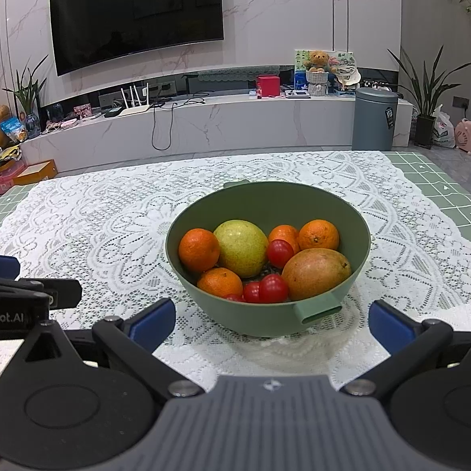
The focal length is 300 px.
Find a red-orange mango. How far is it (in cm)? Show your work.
Location: (316, 273)
Opposite edges: (285, 282), (347, 259)
Size in pixels = √((347 - 285)² + (282 - 259)²) = 66 px
Real size ≈ 6.3 cm
Depth = focal length × real size / size in pixels = 300 × 6.3 / 66 = 28.6 cm
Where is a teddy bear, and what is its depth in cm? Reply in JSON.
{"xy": [320, 61], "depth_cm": 169.4}
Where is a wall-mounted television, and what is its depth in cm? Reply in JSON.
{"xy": [135, 11], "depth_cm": 134.8}
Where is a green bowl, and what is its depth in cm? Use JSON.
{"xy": [268, 201], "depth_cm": 37.0}
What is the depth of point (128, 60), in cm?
160.1
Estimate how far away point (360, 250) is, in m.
0.281
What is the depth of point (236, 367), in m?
0.254
